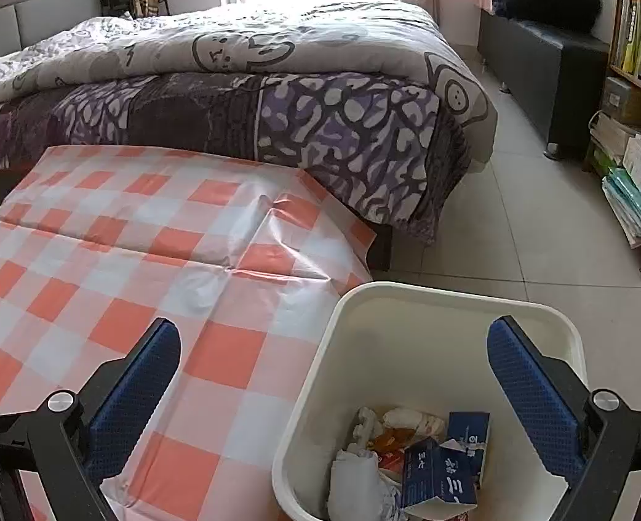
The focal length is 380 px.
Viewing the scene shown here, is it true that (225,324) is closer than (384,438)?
Yes

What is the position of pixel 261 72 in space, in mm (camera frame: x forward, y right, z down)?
(596, -105, -321)

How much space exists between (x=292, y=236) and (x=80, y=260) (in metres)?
0.260

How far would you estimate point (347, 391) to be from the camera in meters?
0.400

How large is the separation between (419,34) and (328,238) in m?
0.489

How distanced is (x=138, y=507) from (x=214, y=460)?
0.069 m

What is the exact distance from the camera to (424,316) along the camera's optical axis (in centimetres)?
34.5

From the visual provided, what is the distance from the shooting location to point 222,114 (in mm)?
563

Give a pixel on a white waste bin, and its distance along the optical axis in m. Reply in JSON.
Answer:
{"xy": [550, 326], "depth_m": 0.301}

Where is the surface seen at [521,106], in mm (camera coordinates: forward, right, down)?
(1263, 798, -595)

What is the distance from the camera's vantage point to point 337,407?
0.368 meters

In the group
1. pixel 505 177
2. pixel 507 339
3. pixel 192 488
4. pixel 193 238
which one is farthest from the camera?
pixel 505 177

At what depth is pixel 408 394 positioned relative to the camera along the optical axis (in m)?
0.440

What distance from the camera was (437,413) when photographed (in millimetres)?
450

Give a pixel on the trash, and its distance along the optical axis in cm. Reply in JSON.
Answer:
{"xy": [415, 468], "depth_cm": 37.7}

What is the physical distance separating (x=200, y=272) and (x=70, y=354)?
0.159 metres

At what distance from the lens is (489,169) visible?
1015 mm

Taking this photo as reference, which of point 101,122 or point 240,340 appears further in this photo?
point 101,122

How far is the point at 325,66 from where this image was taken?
1.836 feet
